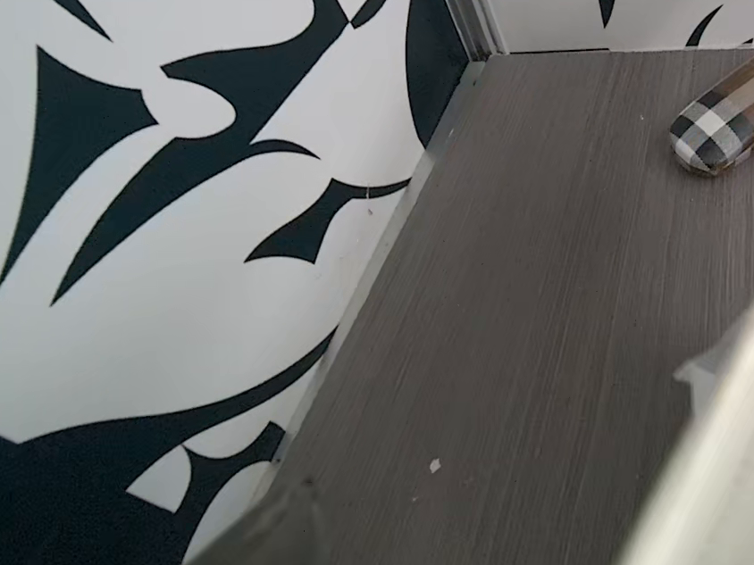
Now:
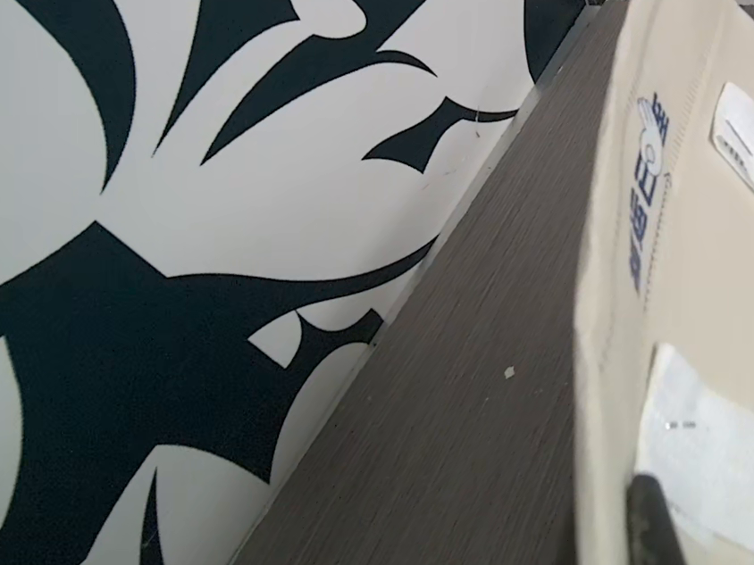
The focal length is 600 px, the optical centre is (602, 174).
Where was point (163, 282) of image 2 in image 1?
[12, 451]
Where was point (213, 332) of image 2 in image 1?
[81, 494]
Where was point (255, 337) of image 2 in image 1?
[134, 487]
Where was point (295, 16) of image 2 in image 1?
[152, 121]
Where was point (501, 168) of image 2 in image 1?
[400, 243]
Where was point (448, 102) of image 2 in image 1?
[334, 183]
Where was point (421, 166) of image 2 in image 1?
[311, 256]
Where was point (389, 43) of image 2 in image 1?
[263, 132]
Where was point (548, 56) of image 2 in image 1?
[436, 119]
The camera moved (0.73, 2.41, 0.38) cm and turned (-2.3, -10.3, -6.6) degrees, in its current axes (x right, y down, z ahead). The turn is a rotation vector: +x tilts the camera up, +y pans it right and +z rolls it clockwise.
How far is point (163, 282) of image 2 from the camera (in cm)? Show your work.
In image 1: (12, 451)
Lens distortion: small, but non-square pixels can throw off triangulation
Depth by eye ~ 32.0 cm
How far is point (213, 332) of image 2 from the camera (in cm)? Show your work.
In image 1: (81, 494)
Lens distortion: small, but non-square pixels can throw off triangulation
Depth by eye ~ 34.6 cm
